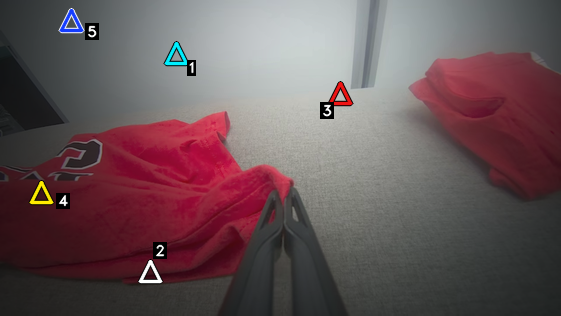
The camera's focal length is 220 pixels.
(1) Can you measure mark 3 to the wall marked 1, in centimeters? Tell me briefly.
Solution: Roughly 48.6 centimeters in a straight line.
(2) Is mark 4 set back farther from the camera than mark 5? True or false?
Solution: False
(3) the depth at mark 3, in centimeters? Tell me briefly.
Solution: Roughly 32.9 centimeters from the viewpoint.
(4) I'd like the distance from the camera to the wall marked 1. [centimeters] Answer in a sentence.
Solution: It's about 57.0 centimeters away.
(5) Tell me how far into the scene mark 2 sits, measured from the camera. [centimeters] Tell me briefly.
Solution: Looks like 13.1 centimeters.
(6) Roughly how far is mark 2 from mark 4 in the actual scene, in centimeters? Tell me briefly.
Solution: Somewhere around 9.1 centimeters.
